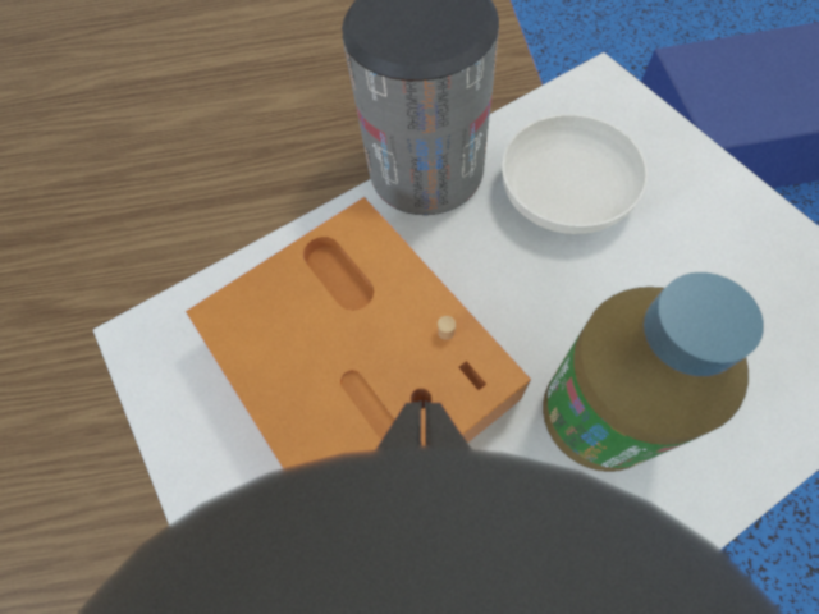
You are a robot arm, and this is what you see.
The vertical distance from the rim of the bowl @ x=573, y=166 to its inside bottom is 1.8 centimetres.
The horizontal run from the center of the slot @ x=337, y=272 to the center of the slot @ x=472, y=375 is 8.8 centimetres.
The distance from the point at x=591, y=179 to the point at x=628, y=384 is 18.4 centimetres.
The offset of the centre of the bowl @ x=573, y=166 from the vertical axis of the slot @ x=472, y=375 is 14.6 centimetres.
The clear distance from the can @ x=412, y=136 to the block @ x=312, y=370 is 2.0 centimetres.
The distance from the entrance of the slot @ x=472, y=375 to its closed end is 0.9 centimetres.
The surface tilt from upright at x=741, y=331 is 90°.
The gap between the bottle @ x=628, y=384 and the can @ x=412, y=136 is 11.6 centimetres.
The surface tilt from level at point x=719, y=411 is 56°.
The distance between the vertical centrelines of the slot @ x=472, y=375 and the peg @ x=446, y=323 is 2.5 centimetres.
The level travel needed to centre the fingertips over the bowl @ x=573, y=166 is 19.2 centimetres.
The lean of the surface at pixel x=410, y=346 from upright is 90°.
